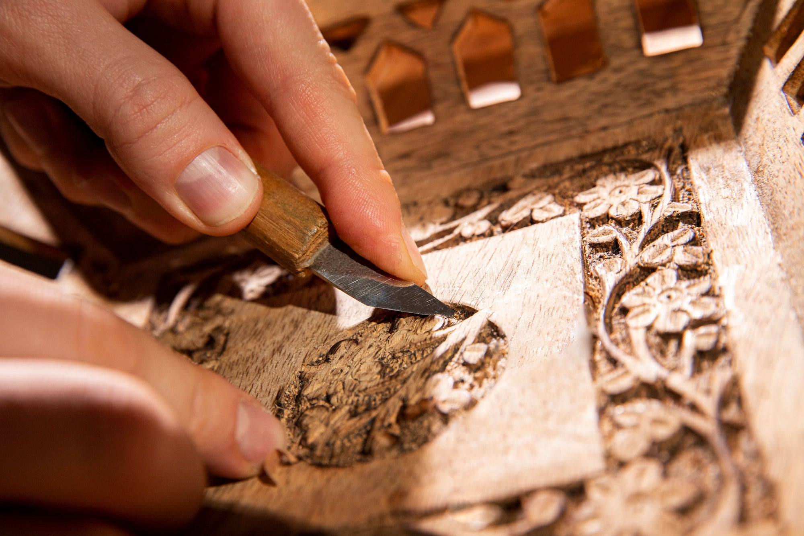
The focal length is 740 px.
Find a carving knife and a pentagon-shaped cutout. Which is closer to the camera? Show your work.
Carving knife: pixel (327, 253), depth ≈ 14.7 cm
Pentagon-shaped cutout: pixel (485, 60), depth ≈ 20.7 cm
Depths: 14.7 < 20.7
Answer: carving knife
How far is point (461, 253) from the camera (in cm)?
15.6
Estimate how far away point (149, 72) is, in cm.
13.7
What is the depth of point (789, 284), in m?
0.120
